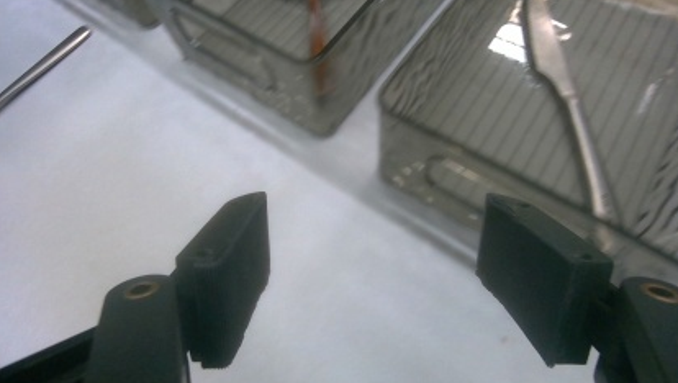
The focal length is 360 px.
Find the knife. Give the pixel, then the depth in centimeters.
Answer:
(569, 100), 24.7 centimeters

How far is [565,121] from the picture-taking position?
241mm

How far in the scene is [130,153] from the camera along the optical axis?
0.844ft

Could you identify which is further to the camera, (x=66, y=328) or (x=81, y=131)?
(x=81, y=131)

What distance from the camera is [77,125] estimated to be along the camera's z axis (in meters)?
0.270

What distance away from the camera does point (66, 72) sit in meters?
0.291

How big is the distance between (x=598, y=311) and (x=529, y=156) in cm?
19.1

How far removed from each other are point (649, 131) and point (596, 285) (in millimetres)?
238

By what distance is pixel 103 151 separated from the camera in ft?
0.851

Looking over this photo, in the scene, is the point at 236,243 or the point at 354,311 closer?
the point at 236,243

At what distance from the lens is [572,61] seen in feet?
0.852

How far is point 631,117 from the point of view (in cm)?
23.9

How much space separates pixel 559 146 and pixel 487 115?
0.051 meters

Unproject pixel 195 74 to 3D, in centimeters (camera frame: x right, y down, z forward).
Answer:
(-11.3, -9.2, 28.1)

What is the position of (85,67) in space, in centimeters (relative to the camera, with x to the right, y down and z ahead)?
(-20.7, -10.1, 29.2)

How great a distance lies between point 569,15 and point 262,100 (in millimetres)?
248

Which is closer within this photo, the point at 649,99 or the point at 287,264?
the point at 287,264

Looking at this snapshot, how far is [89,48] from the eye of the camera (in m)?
0.300
